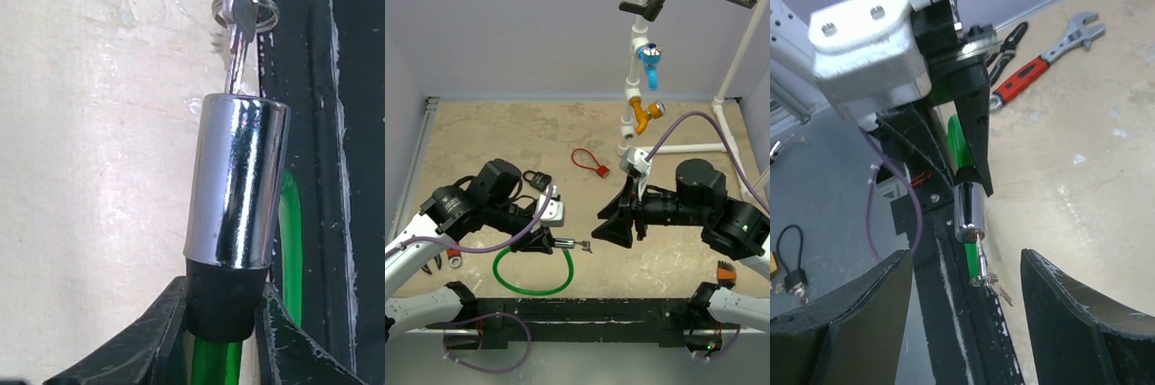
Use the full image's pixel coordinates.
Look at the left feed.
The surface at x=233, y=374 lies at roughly 7.7 cm from the camera.
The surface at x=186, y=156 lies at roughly 38.0 cm from the camera.
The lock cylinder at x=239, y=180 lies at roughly 10.7 cm from the camera.
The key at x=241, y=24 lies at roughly 12.1 cm from the camera.
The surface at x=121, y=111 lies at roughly 38.3 cm from the camera.
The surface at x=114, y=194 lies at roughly 37.4 cm from the camera.
